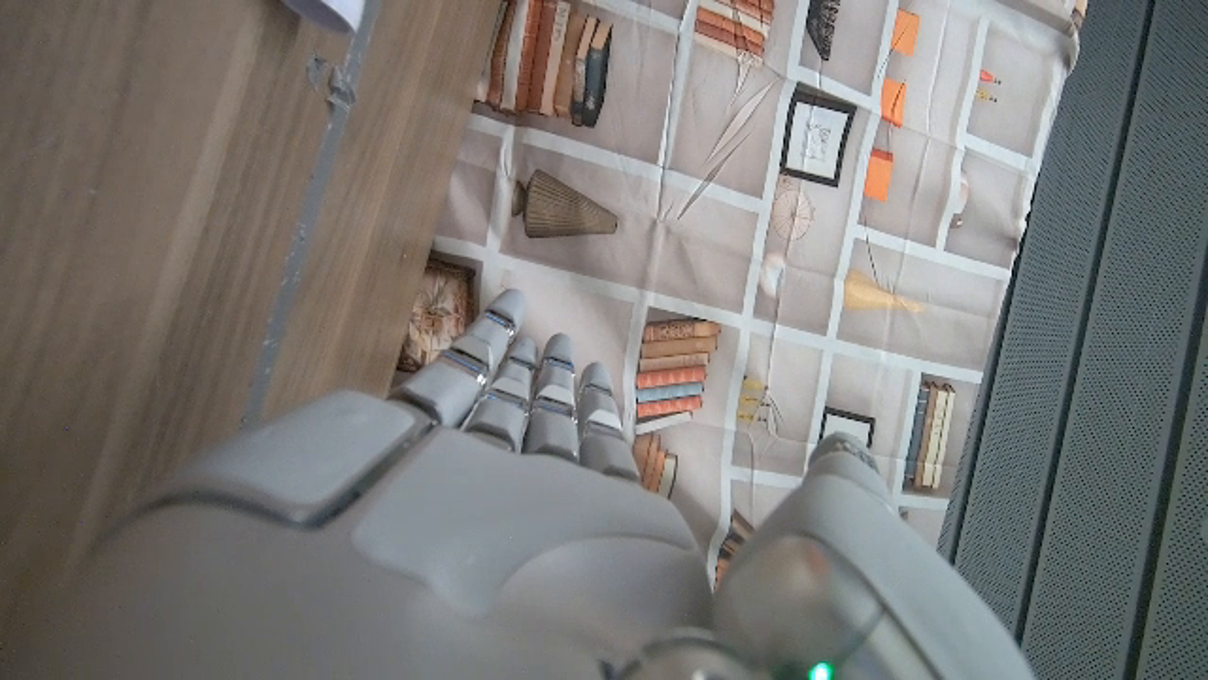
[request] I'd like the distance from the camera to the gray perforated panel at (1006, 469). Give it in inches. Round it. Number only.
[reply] 44
